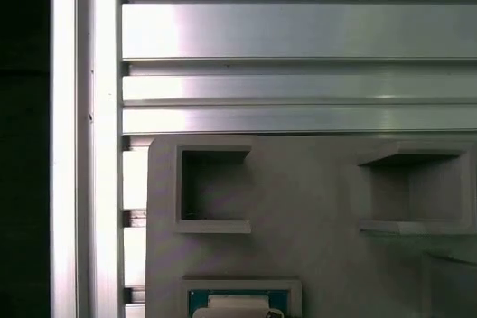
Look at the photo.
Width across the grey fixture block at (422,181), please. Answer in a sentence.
A gripper closing on the grey fixture block at (422,181) needs an opening of about 1.8 in.
